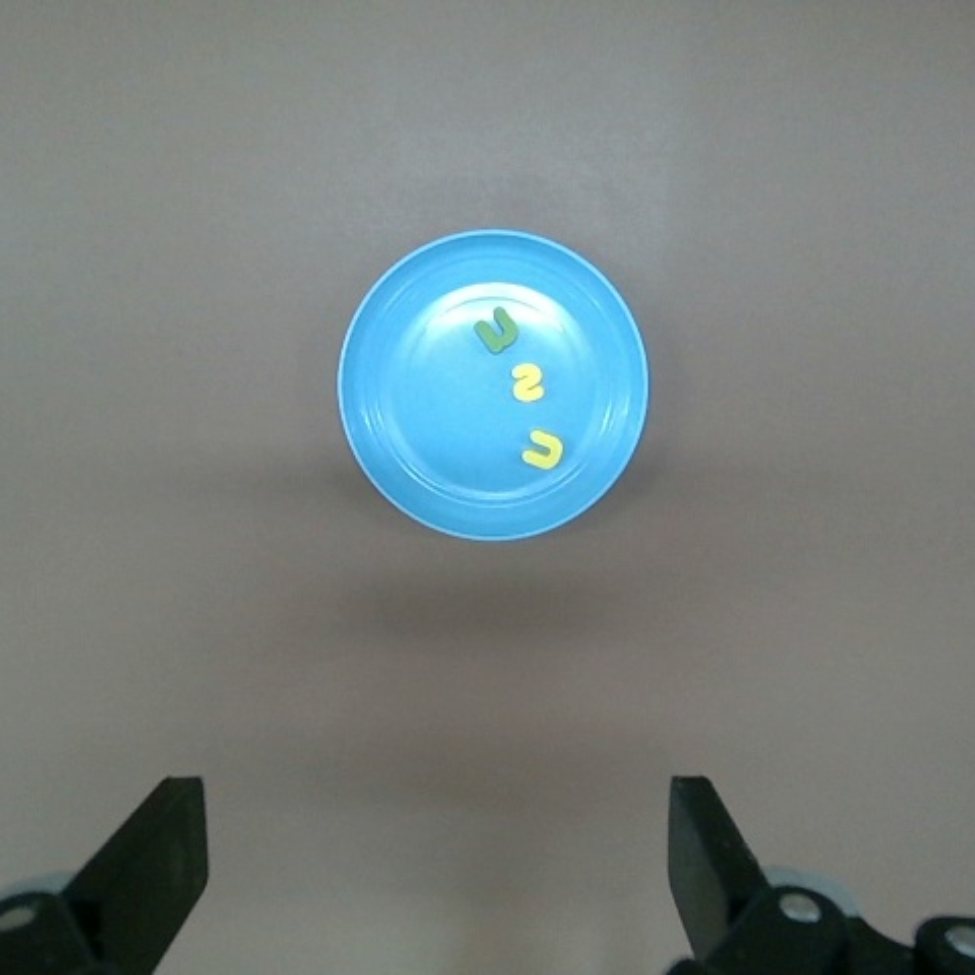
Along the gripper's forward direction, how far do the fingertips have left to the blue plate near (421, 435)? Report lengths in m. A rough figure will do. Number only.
0.37

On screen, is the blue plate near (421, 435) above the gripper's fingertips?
yes

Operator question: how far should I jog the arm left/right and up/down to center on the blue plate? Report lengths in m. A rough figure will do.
left 0.04, up 0.07

